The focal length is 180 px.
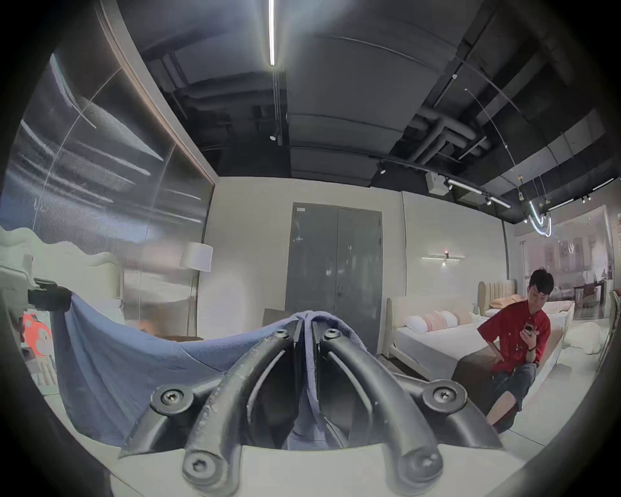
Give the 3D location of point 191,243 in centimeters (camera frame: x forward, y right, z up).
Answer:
(176.4, -131.2, 5.7)

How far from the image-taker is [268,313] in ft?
5.448

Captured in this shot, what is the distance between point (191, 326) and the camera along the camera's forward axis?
6.954 feet

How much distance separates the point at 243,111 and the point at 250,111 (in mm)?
131

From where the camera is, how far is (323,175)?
277.6cm

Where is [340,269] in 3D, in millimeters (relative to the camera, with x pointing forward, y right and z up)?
(2652, 446, -299)

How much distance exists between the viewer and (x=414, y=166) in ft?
7.069

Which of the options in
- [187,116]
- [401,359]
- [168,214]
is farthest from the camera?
[187,116]

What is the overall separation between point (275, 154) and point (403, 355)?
3649mm

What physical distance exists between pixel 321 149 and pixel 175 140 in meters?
1.830

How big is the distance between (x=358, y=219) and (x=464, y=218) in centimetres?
252.7

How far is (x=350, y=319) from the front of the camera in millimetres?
2539

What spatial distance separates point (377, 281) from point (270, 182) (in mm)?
2308

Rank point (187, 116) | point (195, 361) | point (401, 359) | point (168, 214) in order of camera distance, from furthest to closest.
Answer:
1. point (187, 116)
2. point (401, 359)
3. point (168, 214)
4. point (195, 361)

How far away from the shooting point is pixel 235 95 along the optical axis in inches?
74.55

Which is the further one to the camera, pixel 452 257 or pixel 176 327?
pixel 452 257

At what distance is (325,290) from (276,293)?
2.295 ft

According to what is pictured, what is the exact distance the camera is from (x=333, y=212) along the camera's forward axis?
2800mm

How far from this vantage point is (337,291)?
259.3cm

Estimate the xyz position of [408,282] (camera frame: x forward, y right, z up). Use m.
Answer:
(2.642, 1.580, -0.534)

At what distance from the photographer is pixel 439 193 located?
2.977 m

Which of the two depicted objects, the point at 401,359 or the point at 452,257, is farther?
the point at 452,257
